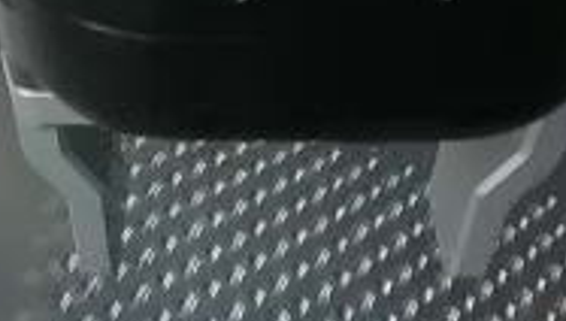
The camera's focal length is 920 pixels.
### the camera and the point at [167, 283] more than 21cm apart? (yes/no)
Yes.

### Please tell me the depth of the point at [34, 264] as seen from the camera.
36.4cm.

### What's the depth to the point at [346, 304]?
40.1cm.

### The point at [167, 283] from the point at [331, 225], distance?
8.9cm.

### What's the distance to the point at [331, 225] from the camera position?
43.2cm.

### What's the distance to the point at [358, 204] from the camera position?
45.2cm.

